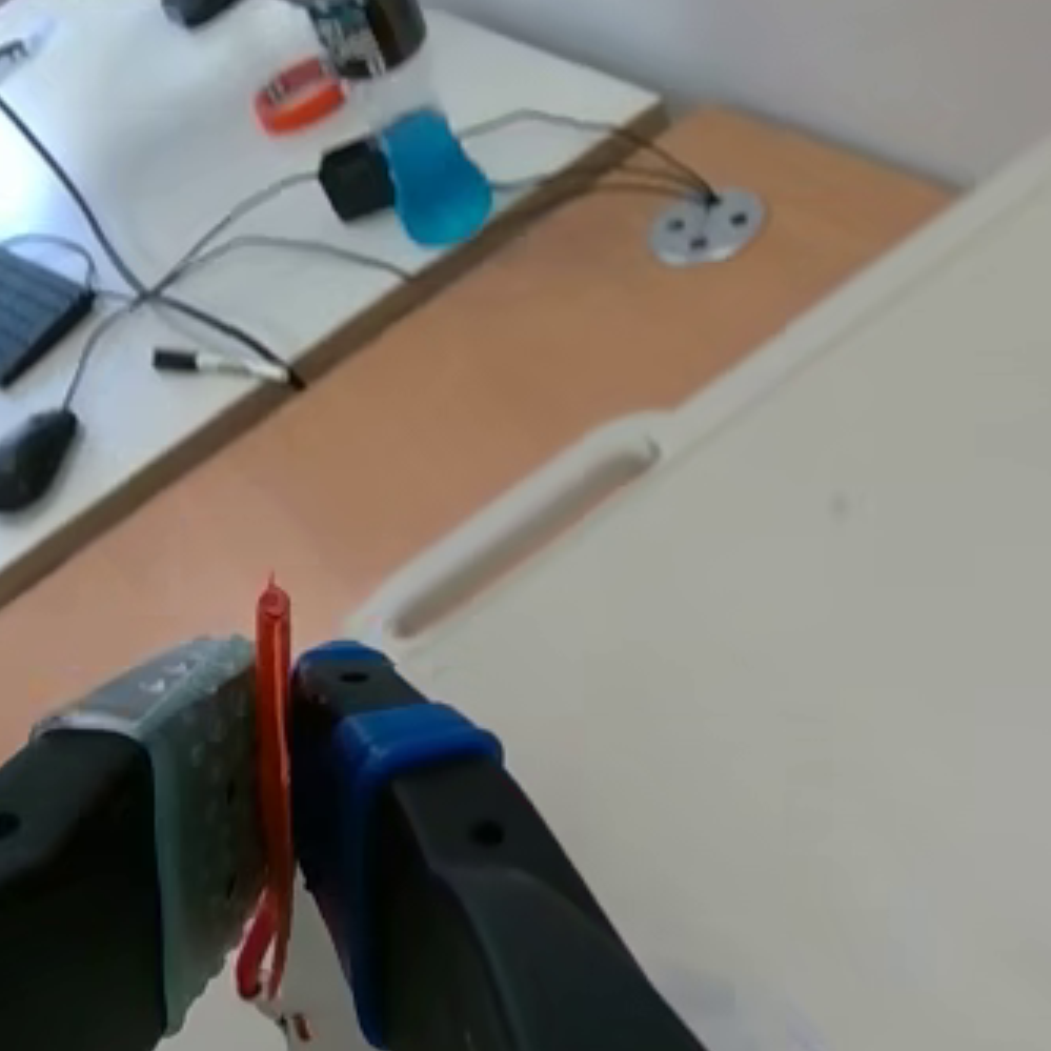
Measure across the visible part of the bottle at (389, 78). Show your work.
Real span ≈ 5.8 cm
Endpoints: (352, 93), (432, 63)
Span in pixels = √((432 - 352)² + (93 - 63)²) = 85 px
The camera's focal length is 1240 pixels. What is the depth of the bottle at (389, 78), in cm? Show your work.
Depth = focal length · real span / span in pixels = 1240 · 5.8 / 85 = 84.6 cm
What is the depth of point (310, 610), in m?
0.746
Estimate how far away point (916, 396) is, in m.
0.370
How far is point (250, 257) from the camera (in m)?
0.996
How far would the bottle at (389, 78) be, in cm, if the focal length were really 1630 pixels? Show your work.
Depth = focal length · real span / span in pixels = 1630 · 5.8 / 85 = 111.2 cm
